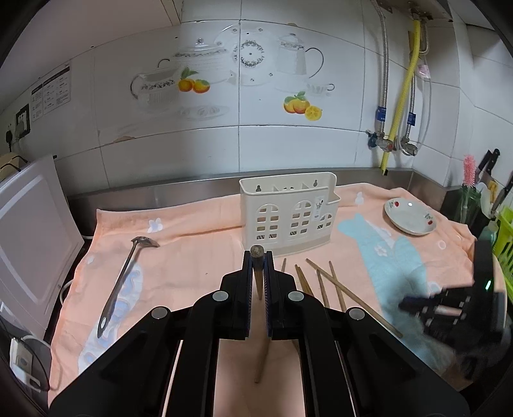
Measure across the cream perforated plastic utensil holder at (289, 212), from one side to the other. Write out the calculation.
Actual span ≈ 15.5 cm
Edge pixels: (288, 174), (293, 252)
Apparent span = √((293 - 288)² + (252 - 174)²) = 78 px
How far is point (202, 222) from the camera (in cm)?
42.8
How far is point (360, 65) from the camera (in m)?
0.369
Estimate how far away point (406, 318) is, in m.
0.230
